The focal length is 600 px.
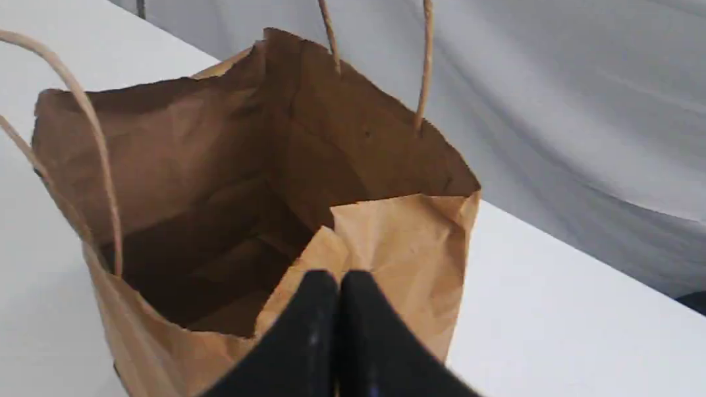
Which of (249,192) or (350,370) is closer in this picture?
(350,370)

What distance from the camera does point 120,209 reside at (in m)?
0.408

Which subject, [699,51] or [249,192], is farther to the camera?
[699,51]

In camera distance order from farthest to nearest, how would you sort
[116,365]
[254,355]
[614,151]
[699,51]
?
1. [614,151]
2. [699,51]
3. [116,365]
4. [254,355]

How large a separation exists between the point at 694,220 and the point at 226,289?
933 millimetres

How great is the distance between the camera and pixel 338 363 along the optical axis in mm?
105

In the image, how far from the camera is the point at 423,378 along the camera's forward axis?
0.077 metres

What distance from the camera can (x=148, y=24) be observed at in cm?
89.5

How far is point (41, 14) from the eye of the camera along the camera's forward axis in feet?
2.946

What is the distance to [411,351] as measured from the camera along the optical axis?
0.279ft

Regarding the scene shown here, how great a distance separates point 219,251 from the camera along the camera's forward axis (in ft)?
1.637

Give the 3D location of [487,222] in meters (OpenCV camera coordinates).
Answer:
(0.142, 0.025, 0.639)

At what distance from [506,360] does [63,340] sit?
373 mm

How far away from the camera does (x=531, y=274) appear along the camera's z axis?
59.3 centimetres

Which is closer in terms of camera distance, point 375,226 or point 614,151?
point 375,226

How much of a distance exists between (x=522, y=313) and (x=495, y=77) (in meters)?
0.705

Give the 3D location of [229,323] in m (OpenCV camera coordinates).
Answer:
(-0.104, 0.105, 0.508)

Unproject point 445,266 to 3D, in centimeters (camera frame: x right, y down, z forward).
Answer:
(4.5, 3.3, 29.6)

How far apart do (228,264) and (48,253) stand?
192 mm

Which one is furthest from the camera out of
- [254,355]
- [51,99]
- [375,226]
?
[51,99]

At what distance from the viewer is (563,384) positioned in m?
0.512

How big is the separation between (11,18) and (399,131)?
2.651 ft

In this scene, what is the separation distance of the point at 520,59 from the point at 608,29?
171 mm
